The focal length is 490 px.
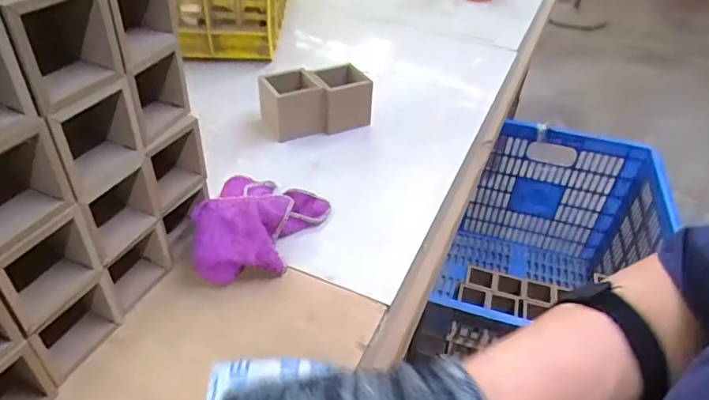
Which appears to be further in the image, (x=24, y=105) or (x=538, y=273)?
(x=538, y=273)

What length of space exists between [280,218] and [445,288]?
0.975m

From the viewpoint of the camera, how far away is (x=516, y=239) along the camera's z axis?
144.8cm

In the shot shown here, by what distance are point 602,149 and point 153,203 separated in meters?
1.142

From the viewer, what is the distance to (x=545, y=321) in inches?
11.35

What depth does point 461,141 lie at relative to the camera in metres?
1.323

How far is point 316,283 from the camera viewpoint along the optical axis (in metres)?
0.421

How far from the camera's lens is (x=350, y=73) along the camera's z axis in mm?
637

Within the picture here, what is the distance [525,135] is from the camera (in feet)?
4.102

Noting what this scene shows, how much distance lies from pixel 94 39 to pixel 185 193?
0.145m

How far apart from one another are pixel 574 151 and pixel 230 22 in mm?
917

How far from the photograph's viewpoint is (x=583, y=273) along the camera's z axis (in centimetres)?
142.6

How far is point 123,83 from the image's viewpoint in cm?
31.8

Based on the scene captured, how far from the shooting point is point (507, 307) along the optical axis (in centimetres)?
101.7

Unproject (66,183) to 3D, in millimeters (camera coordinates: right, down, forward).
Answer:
(-176, -10, 298)

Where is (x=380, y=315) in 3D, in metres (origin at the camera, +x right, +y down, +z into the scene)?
(0.021, 0.095, 0.400)

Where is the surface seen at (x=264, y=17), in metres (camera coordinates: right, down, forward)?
(-0.130, -0.265, 0.709)

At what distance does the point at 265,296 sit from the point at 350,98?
0.918 feet

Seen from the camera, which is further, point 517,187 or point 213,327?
point 517,187

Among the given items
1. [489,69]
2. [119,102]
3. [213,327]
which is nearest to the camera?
[119,102]

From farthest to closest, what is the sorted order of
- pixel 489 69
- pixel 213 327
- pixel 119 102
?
pixel 489 69, pixel 213 327, pixel 119 102

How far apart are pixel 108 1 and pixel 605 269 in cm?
129.1
